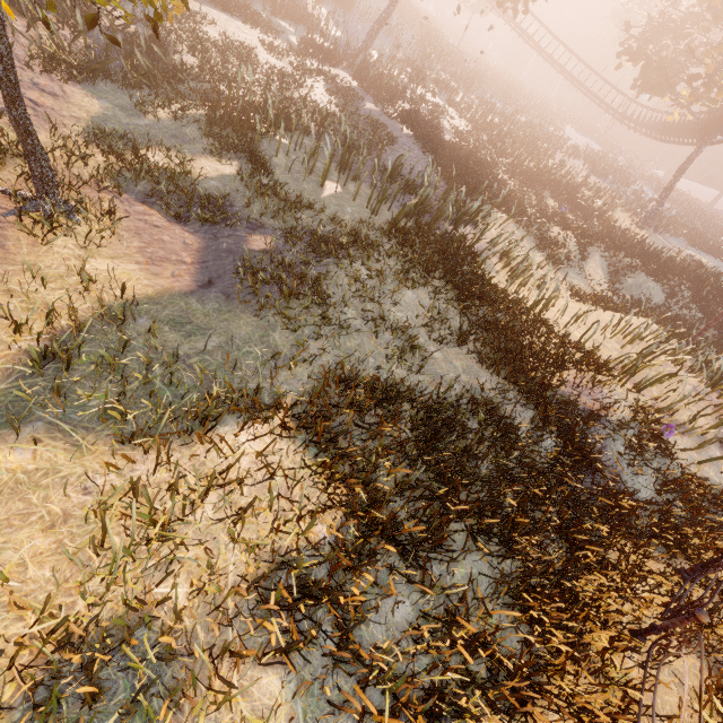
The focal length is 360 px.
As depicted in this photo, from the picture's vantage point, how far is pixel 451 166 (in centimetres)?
1658

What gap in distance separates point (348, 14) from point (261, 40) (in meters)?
12.7

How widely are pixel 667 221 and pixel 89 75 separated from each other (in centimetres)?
4413

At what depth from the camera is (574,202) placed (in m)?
24.9

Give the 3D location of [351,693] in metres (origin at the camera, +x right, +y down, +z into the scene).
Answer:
(-0.08, 2.69, 2.93)

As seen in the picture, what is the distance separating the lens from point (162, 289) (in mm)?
5285

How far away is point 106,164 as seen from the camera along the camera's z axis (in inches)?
280

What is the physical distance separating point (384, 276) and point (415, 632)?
6.53 metres

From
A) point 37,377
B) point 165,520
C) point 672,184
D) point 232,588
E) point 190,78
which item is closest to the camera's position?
point 232,588

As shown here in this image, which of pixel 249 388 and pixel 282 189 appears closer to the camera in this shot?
pixel 249 388

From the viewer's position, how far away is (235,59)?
13875mm

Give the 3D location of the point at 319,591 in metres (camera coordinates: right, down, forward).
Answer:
(-0.39, 2.11, 3.31)

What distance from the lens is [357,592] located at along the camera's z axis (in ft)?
10.0

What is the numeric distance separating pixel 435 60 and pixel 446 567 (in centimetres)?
3772

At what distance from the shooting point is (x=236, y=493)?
3.46m

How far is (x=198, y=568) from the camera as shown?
3.01 meters

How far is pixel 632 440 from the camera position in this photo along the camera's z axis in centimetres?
796

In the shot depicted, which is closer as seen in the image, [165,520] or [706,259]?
[165,520]

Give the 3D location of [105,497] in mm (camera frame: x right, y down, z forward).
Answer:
(-2122, 1129, 2998)

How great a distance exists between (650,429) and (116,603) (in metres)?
10.1

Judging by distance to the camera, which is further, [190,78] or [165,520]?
[190,78]

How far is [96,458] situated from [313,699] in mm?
2738

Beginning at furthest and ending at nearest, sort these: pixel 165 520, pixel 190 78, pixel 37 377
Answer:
pixel 190 78
pixel 37 377
pixel 165 520
